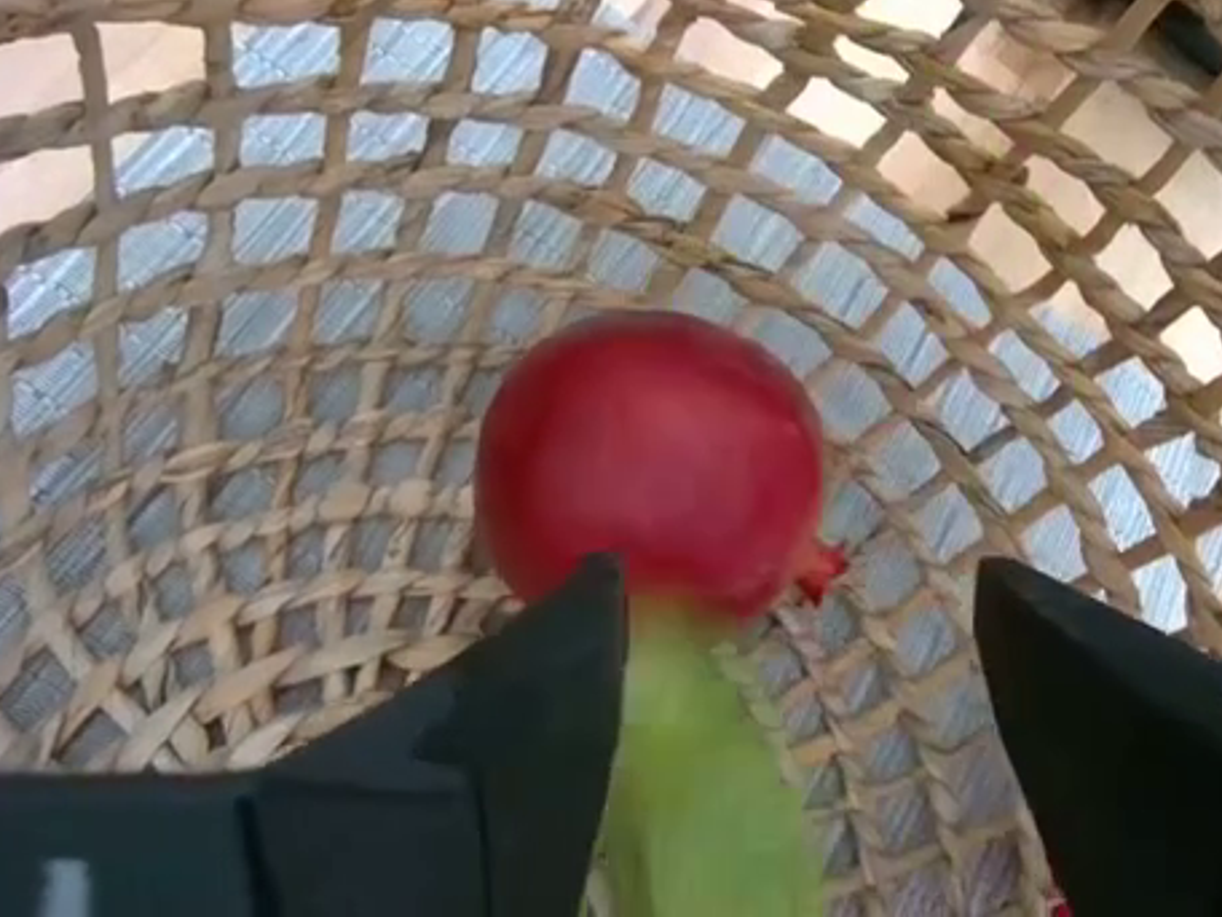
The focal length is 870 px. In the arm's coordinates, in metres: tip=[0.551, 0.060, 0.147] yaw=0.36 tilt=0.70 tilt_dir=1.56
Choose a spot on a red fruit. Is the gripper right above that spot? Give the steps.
Red fruit: pixel (649, 424)
Spot straight below the gripper: (677, 624)
Gap right in the image ≈ -0.008 m
Gap up in the image ≈ 0.041 m
Image right, in the arm's axes = (cos(yaw), sin(yaw)) = (cos(0.36), sin(0.36)) = (0.936, 0.352)
Image up, in the arm's axes = (-sin(yaw), cos(yaw)) = (-0.352, 0.936)
Move = gap right * image right + gap up * image up = -0.008 * (0.936, 0.352) + 0.041 * (-0.352, 0.936) = (-0.022, 0.036) m
New position = tip + move = (0.551, 0.060) + (-0.022, 0.036) = (0.529, 0.096) m
Distance to move = sqrt((-0.022)^2 + 0.036^2) = 0.042 m
Lined up (within 0.02 m)? 0.042 >= 0.02, so no
